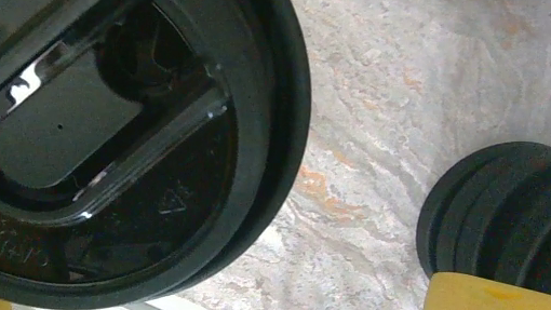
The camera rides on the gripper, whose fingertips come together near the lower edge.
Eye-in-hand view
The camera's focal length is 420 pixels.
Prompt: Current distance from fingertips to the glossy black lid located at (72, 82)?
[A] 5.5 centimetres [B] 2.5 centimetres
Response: A

